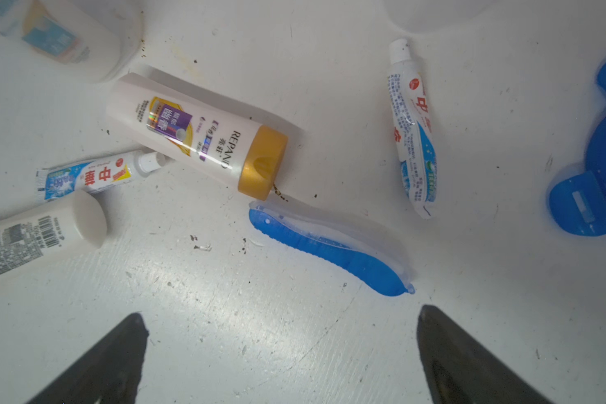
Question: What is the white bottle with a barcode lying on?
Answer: a white surface

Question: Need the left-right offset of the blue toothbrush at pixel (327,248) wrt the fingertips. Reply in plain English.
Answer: The TCP must translate sideways to align with the blue toothbrush at pixel (327,248), by 3.7 cm to the right.

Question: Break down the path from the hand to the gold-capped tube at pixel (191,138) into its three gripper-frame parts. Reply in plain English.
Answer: The gripper-frame move from the fingertips to the gold-capped tube at pixel (191,138) is 4.7 cm to the left, 2.8 cm up and 9.7 cm forward.

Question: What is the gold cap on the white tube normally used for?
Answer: closing the tube

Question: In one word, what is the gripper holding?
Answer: nothing

